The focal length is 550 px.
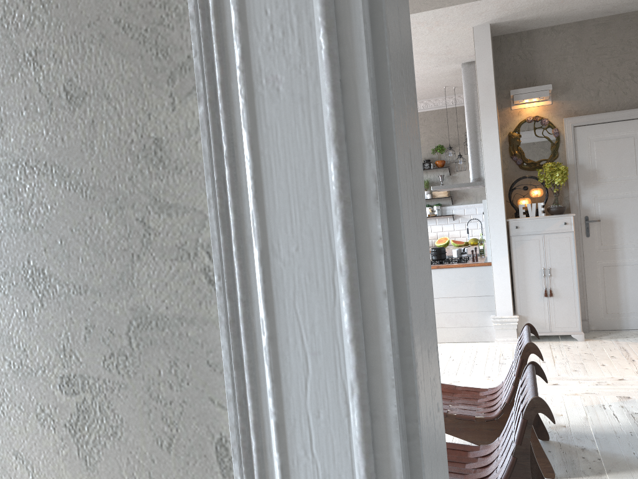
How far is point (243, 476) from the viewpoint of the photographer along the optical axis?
2.02ft

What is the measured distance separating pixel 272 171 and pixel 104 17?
299 mm

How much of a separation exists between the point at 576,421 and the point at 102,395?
11.6ft

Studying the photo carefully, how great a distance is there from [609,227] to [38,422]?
6036 mm

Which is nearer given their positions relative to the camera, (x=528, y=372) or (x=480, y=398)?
(x=528, y=372)

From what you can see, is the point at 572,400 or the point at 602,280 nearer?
the point at 572,400

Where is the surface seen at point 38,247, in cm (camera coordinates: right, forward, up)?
(-40, 72, -1)

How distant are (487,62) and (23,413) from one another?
5.68 metres

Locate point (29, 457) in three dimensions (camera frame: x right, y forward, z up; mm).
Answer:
(-422, 743, -293)

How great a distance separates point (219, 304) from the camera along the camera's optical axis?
2.00 ft

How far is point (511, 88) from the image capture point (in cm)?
606

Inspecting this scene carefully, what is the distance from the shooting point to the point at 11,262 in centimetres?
73

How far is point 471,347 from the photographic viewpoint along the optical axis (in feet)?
18.9

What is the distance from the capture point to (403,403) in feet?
1.93

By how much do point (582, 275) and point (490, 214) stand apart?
4.03 feet

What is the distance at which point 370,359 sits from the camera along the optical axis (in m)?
0.57

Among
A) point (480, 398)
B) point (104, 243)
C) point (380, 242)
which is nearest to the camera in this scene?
point (380, 242)

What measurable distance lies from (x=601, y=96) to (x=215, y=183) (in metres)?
6.10

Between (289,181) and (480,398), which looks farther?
(480,398)

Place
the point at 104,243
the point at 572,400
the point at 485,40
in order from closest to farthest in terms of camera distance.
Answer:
the point at 104,243 < the point at 572,400 < the point at 485,40

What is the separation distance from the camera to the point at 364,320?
1.88ft

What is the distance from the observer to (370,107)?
1.83 feet

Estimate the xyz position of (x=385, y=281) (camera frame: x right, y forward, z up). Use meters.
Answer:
(0.04, 0.56, -0.04)
